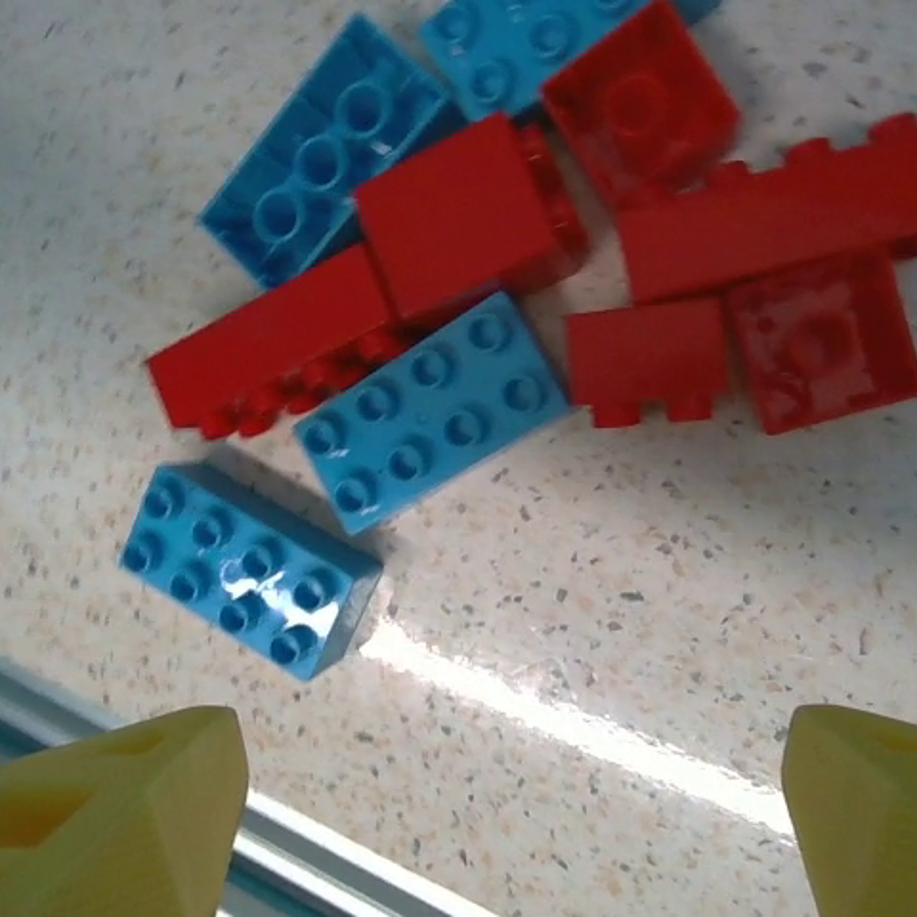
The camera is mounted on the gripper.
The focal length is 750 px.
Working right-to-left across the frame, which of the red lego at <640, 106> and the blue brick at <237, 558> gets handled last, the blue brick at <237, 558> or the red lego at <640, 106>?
the blue brick
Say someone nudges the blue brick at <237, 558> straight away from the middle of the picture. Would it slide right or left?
left
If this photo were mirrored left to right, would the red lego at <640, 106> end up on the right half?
no
